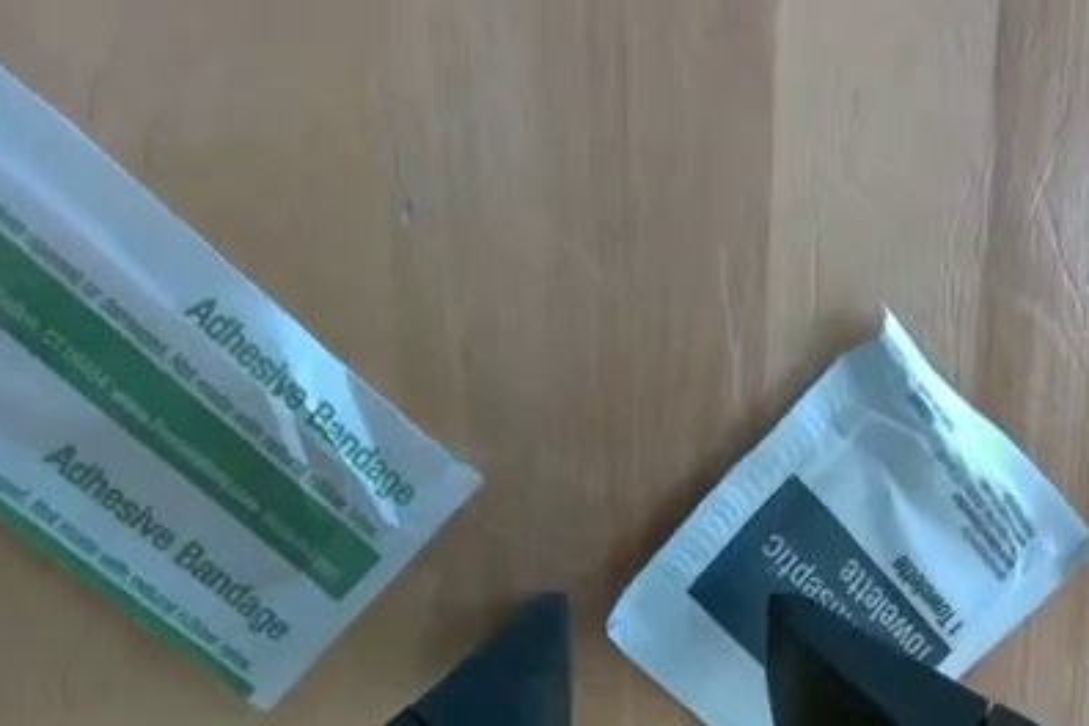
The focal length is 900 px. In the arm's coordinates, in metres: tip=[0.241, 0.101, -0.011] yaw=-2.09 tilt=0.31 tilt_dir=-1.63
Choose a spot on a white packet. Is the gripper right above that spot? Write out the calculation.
White packet: pixel (886, 512)
Where the gripper would land: (680, 632)
Offset right in the picture: about 0.029 m
Offset up in the picture: about 0.013 m
Picture right, in the arm's axes = (cos(yaw), sin(yaw)) = (cos(-2.09), sin(-2.09)) = (-0.496, -0.868)
Picture up, in the arm's axes = (-sin(yaw), cos(yaw)) = (0.868, -0.496)
Move = offset right * picture right + offset up * picture up = 0.029 * (-0.496, -0.868) + 0.013 * (0.868, -0.496) = (-0.003, -0.032) m
Goal = tip + move = (0.241, 0.101) + (-0.003, -0.032) = (0.238, 0.069) m
Length of the move = sqrt((-0.003)^2 + (-0.032)^2) = 0.032 m
Lined up (within 0.02 m)? 0.032 >= 0.02, so no
